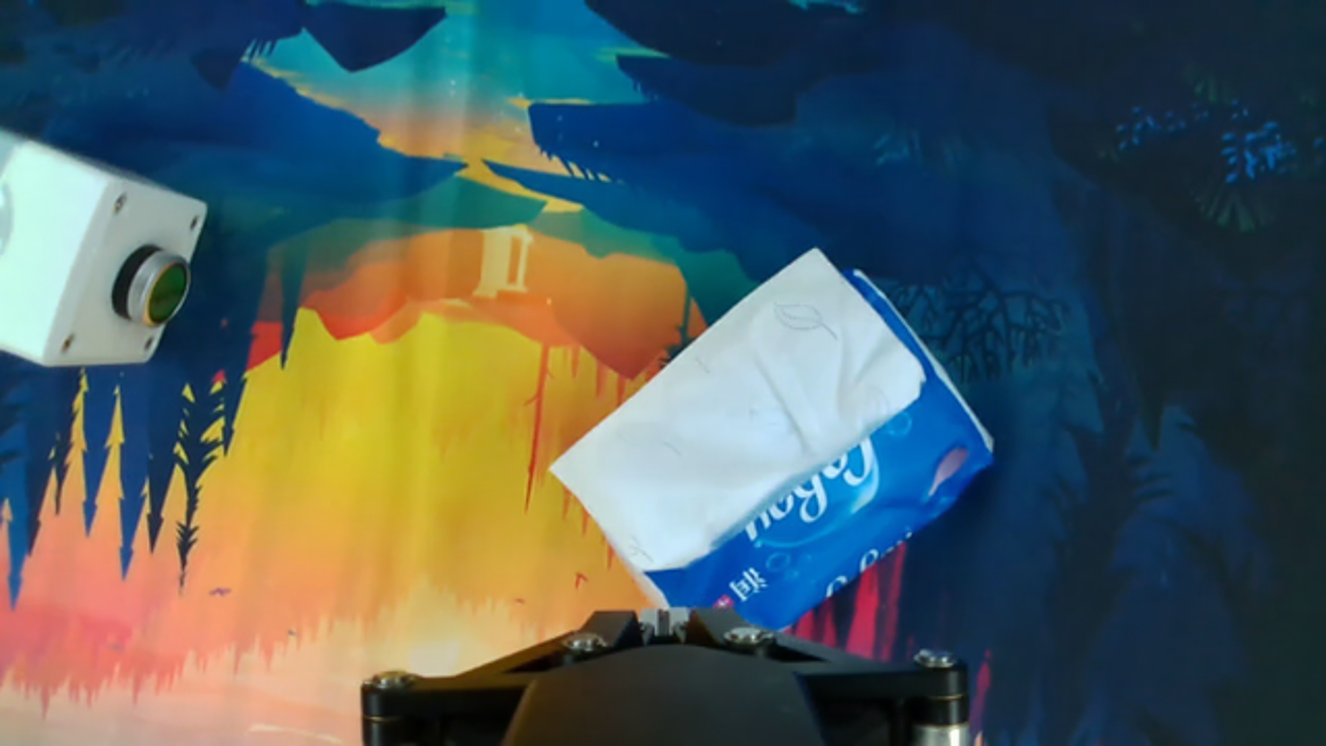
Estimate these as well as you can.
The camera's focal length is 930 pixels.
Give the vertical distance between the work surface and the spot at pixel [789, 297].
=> Its height is 37 millimetres.
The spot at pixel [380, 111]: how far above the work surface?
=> It's 0 millimetres up.
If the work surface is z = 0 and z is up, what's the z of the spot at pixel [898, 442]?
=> It's 48 millimetres up.
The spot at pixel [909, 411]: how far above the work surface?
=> It's 48 millimetres up.
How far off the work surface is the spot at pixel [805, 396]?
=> It's 44 millimetres up.
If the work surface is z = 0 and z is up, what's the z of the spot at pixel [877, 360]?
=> It's 47 millimetres up.
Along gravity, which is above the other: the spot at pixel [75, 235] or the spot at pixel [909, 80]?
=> The spot at pixel [75, 235] is higher.
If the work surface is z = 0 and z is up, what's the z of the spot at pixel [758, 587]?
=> Its height is 34 millimetres.
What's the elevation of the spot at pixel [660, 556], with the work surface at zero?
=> Its height is 52 millimetres.
